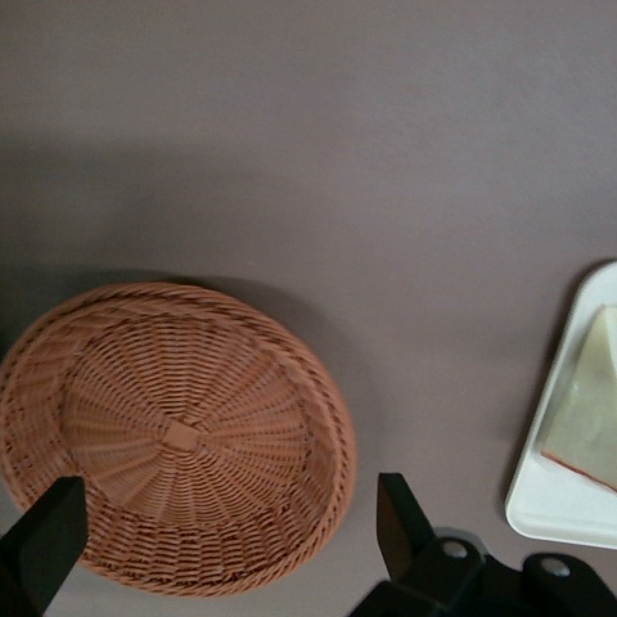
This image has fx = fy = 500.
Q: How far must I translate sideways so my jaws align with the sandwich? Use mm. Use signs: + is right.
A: +238
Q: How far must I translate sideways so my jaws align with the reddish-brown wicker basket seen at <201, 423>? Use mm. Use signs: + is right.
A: -68
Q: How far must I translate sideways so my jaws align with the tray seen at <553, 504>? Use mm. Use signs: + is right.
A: +248
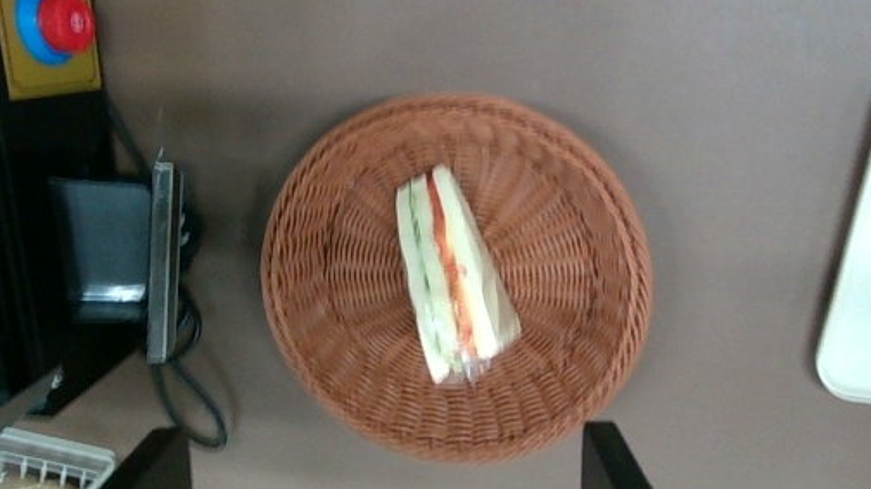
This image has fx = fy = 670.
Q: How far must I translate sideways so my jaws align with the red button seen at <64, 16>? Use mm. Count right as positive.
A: -262
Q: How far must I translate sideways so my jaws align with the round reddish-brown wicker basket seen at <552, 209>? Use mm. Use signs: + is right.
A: +74
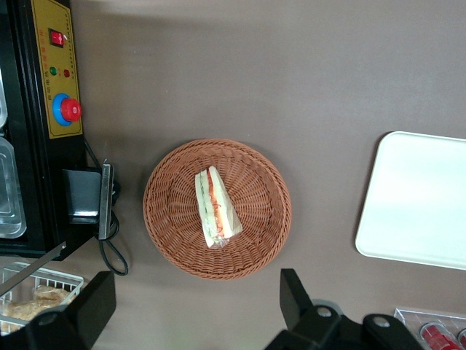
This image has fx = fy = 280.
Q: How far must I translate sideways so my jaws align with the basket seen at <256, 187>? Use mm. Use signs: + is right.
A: +58
